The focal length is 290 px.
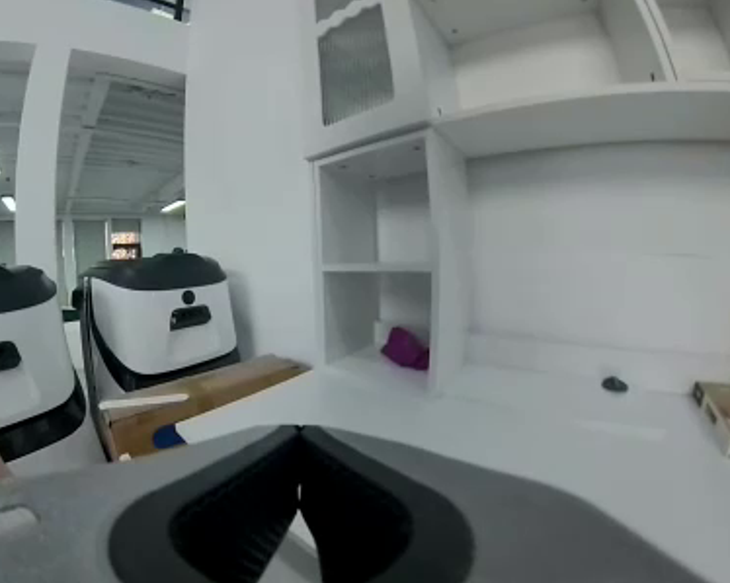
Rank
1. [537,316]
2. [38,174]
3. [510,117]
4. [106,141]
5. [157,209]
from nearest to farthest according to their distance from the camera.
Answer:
[510,117]
[537,316]
[38,174]
[106,141]
[157,209]

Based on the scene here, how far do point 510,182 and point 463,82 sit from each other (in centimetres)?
27.2

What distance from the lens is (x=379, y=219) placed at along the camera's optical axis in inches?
32.52

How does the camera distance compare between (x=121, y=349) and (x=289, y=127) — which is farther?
(x=289, y=127)

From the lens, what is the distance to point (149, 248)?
4992mm

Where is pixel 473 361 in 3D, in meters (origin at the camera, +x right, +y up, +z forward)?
(0.260, -0.166, 0.704)

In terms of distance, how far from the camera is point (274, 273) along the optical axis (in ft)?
3.592

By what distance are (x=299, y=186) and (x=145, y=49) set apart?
1609 mm

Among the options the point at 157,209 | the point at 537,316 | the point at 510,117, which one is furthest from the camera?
the point at 157,209

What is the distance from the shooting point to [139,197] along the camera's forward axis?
4314 mm

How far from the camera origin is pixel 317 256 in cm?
65.0

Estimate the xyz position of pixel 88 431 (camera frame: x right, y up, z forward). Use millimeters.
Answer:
(-803, -448, 607)

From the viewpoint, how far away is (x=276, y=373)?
0.894m

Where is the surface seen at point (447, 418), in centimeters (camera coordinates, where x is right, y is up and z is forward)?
(14.0, -20.7, 47.6)

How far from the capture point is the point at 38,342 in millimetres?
467

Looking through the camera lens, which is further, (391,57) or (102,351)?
(102,351)

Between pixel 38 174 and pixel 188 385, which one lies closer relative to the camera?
pixel 188 385

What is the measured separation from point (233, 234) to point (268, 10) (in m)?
1.053

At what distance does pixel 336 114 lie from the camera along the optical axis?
55.8 cm

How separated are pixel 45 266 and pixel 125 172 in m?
3.376

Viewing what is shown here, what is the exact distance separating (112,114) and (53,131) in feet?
4.647

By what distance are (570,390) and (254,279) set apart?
43.60 inches

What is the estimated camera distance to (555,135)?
49.9cm
